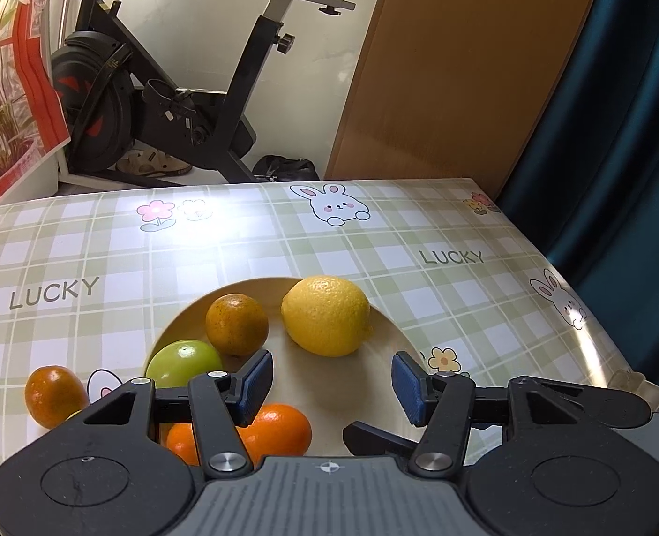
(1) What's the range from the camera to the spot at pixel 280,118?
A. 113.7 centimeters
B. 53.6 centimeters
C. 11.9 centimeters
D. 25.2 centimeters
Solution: A. 113.7 centimeters
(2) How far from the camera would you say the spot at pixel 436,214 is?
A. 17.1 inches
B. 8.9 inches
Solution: A. 17.1 inches
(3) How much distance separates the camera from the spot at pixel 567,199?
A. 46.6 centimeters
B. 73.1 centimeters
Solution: A. 46.6 centimeters
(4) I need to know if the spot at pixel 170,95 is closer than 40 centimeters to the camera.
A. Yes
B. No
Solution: B. No
